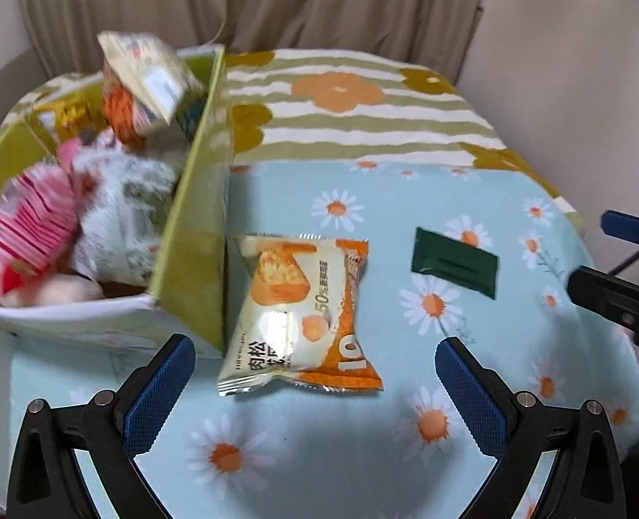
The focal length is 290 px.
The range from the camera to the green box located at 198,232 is 6 inches.
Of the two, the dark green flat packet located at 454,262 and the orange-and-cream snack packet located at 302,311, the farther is the dark green flat packet.
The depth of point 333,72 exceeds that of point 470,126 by 5 inches.
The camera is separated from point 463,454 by 6 inches.
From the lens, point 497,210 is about 12 inches away.
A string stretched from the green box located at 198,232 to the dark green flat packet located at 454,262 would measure 9 inches.
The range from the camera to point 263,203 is 11 inches.
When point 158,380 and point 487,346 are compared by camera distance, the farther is point 487,346.
